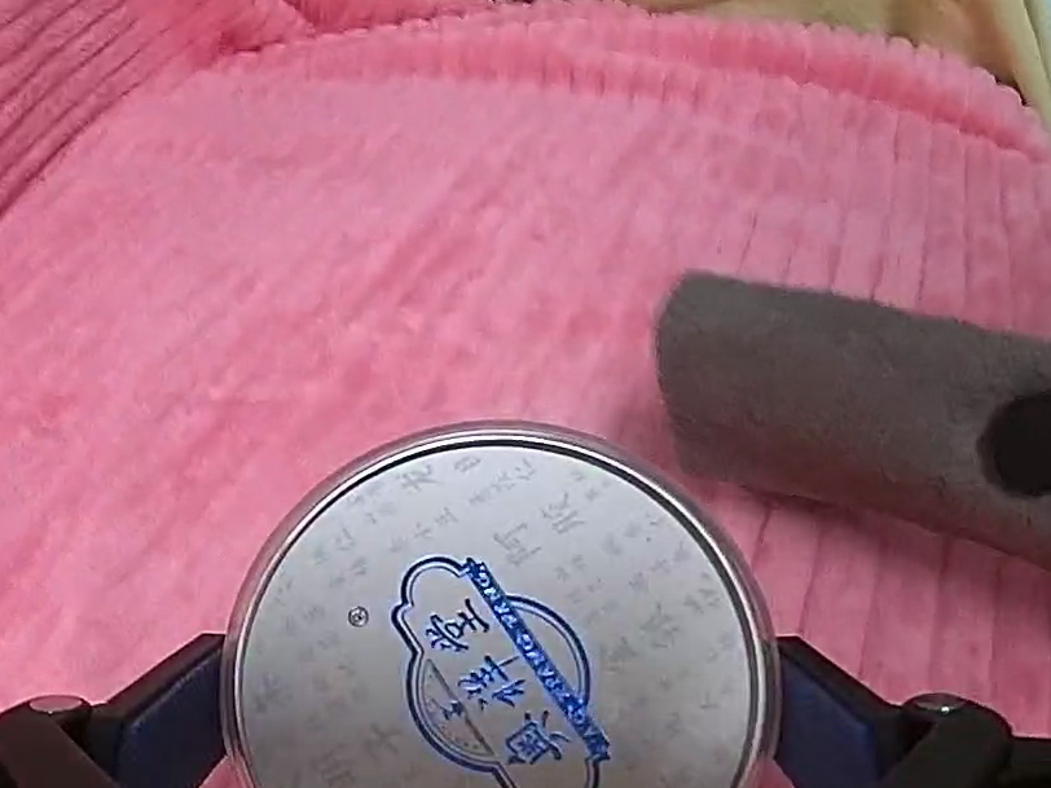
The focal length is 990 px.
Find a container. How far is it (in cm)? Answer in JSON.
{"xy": [440, 590], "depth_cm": 12.7}
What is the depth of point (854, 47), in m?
0.415
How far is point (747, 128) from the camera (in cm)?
39.0
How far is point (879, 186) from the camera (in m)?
0.344
